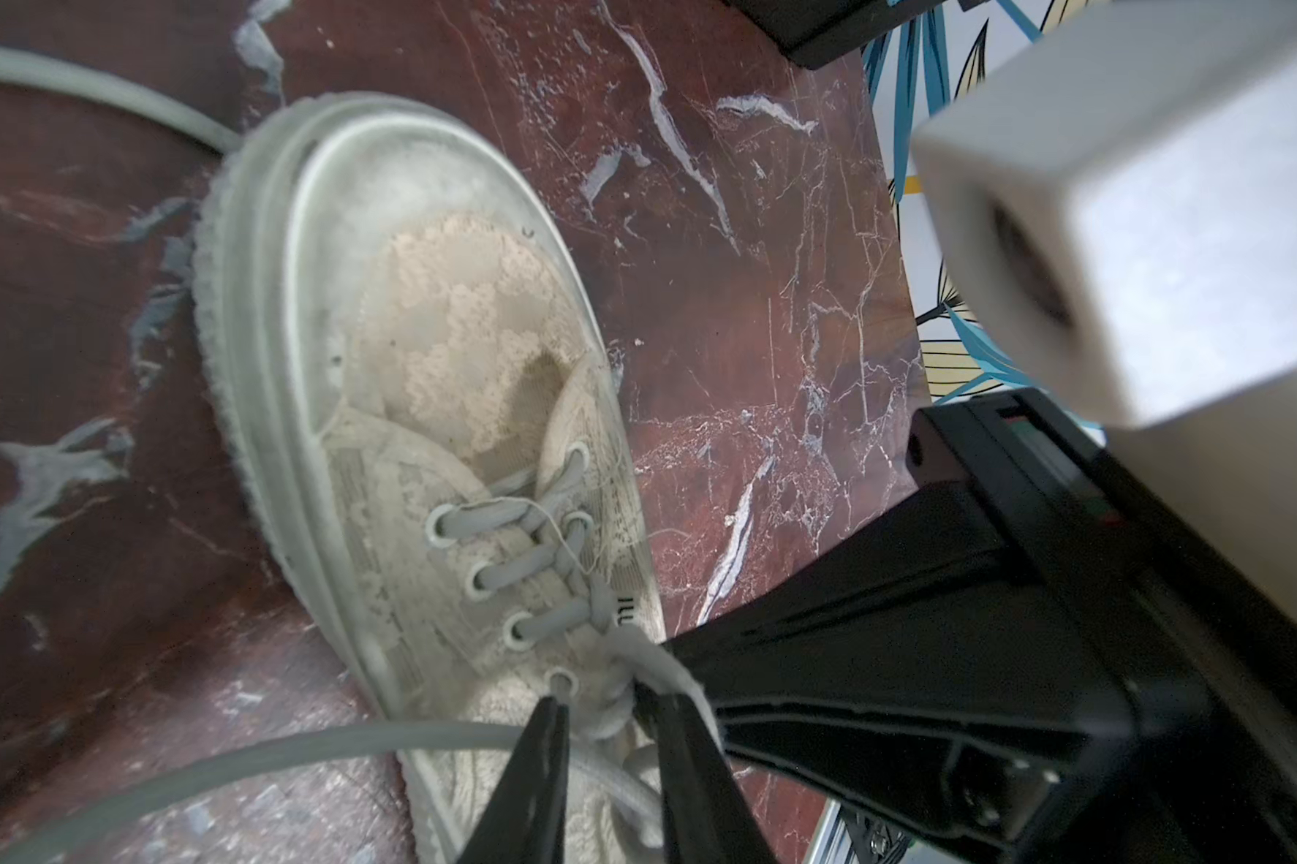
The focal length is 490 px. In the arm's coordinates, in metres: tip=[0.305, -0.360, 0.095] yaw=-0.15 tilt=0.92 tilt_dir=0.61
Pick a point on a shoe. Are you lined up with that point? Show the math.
Shoe: at (406, 367)
Where the gripper would land if it went straight down: (540, 680)
Offset right in the picture ≈ -0.027 m
Offset up in the picture ≈ 0.067 m
Picture right, in the arm's axes = (cos(yaw), sin(yaw)) = (cos(-0.15), sin(-0.15)) = (0.989, -0.149)
Picture up, in the arm's axes = (-sin(yaw), cos(yaw)) = (0.149, 0.989)
Move = offset right × picture right + offset up × picture up = -0.027 × (0.989, -0.149) + 0.067 × (0.149, 0.989) = (-0.017, 0.070) m
Target = tip + move = (0.305, -0.360) + (-0.017, 0.070) = (0.288, -0.290) m
Length of the move = √((-0.017)² + 0.070²) = 0.072 m
Lined up (within 0.02 m)? 0.072 ≥ 0.02, so no
